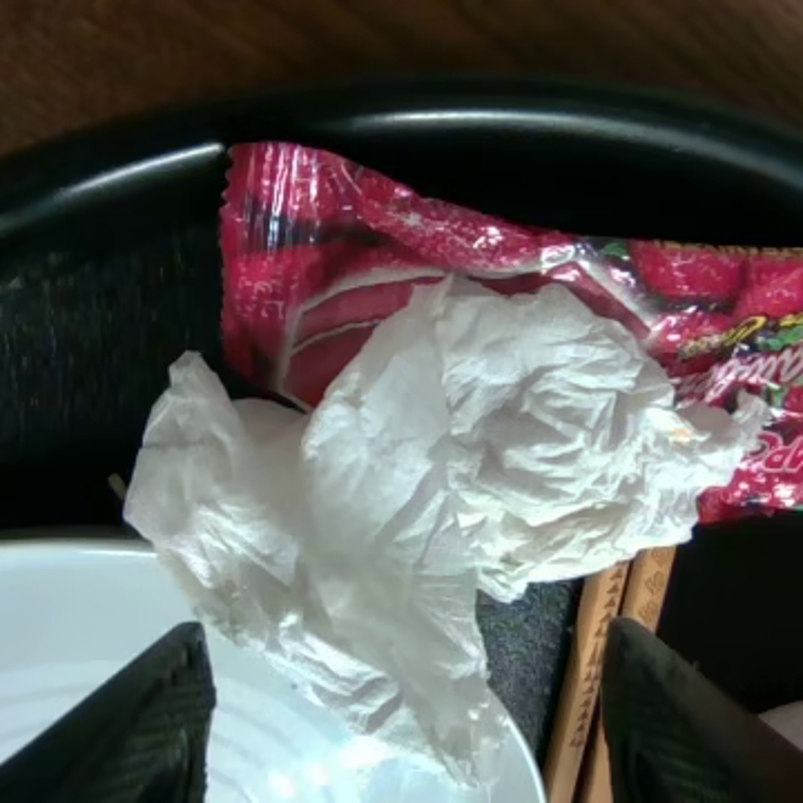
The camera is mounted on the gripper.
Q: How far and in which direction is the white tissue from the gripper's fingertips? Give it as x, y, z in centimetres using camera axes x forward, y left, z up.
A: (1.6, -1.4, 2.5)
